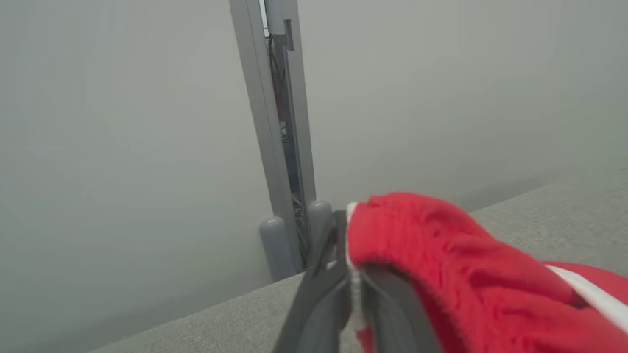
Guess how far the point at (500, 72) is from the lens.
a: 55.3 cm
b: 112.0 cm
a
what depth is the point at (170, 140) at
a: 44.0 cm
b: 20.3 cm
a
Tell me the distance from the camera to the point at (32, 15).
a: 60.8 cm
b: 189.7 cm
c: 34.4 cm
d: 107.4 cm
c
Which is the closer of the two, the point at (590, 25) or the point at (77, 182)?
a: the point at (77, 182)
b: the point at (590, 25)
a
